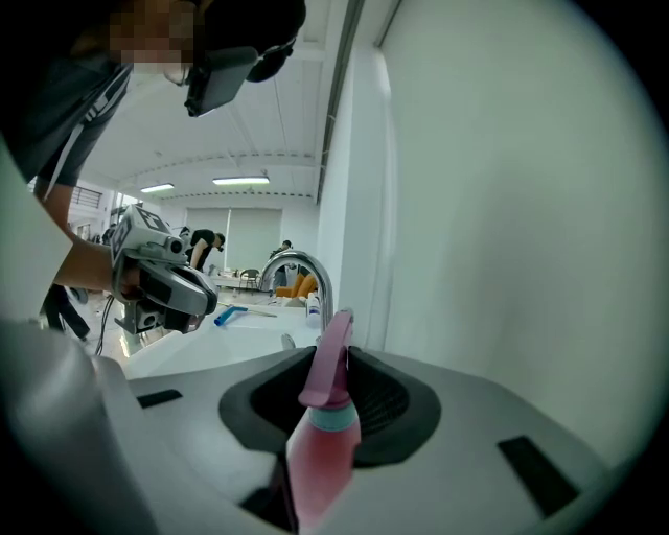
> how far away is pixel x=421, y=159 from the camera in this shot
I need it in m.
roughly 0.37 meters
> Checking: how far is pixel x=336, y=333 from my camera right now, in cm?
roughly 10 centimeters
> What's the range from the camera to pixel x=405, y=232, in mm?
roughly 471 millimeters
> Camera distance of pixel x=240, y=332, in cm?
roughly 46 centimeters
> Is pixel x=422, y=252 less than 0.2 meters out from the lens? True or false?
false
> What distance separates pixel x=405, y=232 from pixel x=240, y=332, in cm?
roughly 63 centimeters
